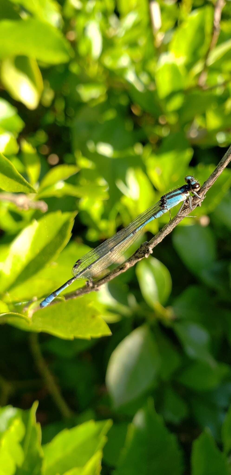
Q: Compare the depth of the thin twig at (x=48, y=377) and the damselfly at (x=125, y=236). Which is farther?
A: The thin twig is the farther one.
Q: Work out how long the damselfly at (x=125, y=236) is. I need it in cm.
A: Probably 3.8 cm.
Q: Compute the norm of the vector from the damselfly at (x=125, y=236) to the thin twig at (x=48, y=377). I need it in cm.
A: I'd say 4.7 cm.
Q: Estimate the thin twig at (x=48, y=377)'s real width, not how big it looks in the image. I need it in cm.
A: Just about 0.2 cm.
